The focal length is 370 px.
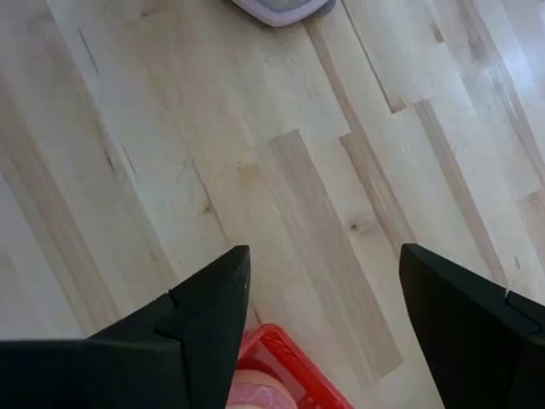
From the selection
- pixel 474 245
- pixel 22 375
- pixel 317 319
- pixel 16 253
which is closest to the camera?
pixel 22 375

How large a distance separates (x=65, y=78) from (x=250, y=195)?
15.5 cm

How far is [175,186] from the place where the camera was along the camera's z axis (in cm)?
28.0

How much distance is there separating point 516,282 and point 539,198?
0.090 metres

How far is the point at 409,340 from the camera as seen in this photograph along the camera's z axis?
31.0 centimetres

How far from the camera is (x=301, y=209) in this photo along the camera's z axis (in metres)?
0.299

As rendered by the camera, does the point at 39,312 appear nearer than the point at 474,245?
Yes

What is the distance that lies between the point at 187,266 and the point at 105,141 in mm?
108

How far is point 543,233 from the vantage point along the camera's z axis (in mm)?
349

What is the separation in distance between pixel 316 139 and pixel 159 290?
0.169 metres

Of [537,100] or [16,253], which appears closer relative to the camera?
[16,253]

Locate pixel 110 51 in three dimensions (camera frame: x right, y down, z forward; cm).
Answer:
(-11.8, -11.2, 27.7)

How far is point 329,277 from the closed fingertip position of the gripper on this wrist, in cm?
19.8

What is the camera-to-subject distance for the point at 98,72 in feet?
0.901

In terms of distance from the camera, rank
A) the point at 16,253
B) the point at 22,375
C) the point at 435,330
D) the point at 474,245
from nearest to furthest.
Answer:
the point at 22,375, the point at 435,330, the point at 16,253, the point at 474,245

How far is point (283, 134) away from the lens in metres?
0.300

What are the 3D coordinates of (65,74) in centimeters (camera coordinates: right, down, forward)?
(-14.6, -9.2, 27.0)

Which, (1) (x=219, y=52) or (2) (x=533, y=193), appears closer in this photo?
(1) (x=219, y=52)

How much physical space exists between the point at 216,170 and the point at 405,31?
22.0 centimetres

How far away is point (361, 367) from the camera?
299mm

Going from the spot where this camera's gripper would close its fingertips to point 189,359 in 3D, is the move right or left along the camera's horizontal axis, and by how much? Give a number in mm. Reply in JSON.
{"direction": "left", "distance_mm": 32}

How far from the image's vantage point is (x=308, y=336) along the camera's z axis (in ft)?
0.956

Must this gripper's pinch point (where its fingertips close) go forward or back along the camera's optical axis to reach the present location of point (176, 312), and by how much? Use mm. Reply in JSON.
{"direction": "back", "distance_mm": 40}

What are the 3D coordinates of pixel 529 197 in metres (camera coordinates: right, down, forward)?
(0.257, -0.007, 0.349)

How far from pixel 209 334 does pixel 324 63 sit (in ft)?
0.943

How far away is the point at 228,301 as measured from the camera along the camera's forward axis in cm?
8.4

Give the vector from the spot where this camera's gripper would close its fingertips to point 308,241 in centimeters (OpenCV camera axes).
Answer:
(1.1, 1.2, 19.0)
